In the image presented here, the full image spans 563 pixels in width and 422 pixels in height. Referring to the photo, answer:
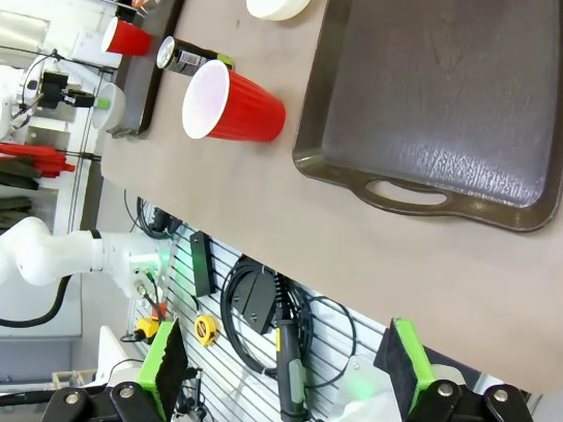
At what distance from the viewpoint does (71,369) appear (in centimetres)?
446.5

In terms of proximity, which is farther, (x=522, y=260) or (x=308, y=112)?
(x=308, y=112)

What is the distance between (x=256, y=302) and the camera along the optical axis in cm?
69.3

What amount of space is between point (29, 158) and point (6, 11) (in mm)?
1550

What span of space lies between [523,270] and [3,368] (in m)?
5.604

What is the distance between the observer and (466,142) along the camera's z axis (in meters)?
0.306

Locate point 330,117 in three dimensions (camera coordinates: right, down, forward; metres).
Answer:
(0.057, -0.109, 0.424)

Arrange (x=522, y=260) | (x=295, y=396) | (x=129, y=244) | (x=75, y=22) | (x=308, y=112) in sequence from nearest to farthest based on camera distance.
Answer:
1. (x=522, y=260)
2. (x=308, y=112)
3. (x=295, y=396)
4. (x=129, y=244)
5. (x=75, y=22)

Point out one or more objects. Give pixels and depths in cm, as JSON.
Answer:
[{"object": "tray", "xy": [442, 90], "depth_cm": 32.4}]

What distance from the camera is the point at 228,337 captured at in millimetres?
740

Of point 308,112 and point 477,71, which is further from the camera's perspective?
point 308,112

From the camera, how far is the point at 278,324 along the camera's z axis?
0.596 metres

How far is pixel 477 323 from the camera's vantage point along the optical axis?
287 mm

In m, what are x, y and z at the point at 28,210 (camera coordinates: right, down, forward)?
(-2.791, -0.024, 3.501)

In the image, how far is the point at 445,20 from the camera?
0.322 metres

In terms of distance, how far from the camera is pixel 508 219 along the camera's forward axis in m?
0.260

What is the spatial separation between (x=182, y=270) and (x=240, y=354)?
0.975ft

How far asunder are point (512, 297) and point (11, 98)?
0.942 meters
